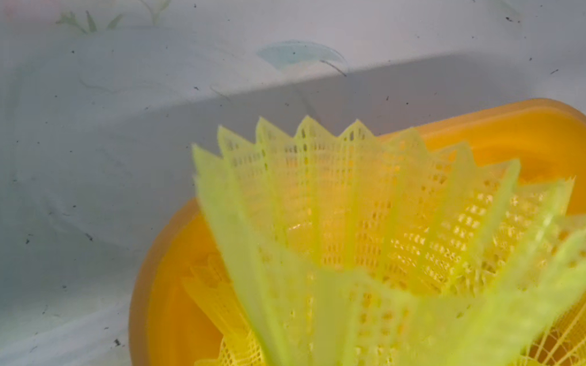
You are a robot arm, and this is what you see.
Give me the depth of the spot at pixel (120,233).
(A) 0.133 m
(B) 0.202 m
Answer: B
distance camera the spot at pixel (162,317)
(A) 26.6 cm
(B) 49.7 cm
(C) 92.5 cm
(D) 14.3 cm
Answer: D
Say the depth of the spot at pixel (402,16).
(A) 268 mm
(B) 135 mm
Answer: A
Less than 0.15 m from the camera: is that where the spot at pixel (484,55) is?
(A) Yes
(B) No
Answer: B
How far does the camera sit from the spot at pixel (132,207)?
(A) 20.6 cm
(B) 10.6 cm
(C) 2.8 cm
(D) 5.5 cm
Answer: A
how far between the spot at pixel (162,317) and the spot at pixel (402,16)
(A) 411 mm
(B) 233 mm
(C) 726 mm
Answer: B
